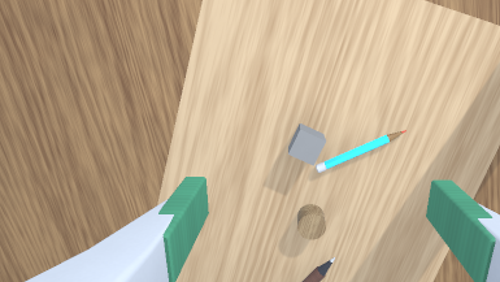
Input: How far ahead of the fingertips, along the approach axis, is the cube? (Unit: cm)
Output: Approximately 17.5 cm.
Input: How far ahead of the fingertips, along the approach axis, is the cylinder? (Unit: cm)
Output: Approximately 17.7 cm.
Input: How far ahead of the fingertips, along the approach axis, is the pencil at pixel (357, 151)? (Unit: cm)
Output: Approximately 19.4 cm.
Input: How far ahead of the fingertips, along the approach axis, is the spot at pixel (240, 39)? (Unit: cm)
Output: Approximately 20.9 cm.
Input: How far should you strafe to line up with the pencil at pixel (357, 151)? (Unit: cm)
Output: Right by 5.9 cm.
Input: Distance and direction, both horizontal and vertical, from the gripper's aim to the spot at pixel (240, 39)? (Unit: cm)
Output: Left by 6.2 cm, up by 5.7 cm.
